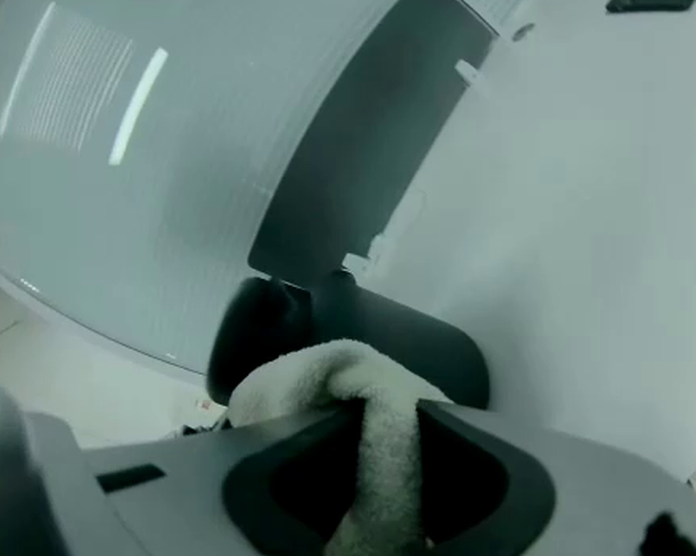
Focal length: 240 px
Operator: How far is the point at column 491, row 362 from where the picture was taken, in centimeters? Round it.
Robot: About 19 centimetres
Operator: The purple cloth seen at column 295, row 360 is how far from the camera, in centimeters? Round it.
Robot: Not in frame
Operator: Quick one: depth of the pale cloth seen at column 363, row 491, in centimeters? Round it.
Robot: About 9 centimetres
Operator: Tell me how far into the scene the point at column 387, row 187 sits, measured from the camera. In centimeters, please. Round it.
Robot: About 52 centimetres
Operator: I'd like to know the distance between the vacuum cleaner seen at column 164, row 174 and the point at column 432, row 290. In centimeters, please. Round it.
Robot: Not visible
